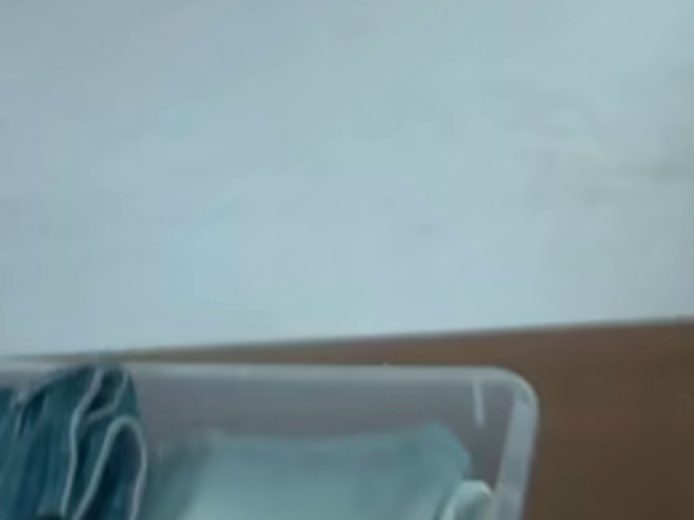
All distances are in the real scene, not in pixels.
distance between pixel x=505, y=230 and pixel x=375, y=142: 125mm.
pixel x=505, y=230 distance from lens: 688mm.
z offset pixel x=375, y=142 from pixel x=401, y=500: 285mm.
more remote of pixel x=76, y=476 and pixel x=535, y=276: Pixel x=535, y=276.
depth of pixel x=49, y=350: 816mm.
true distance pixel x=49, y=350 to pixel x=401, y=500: 510mm.
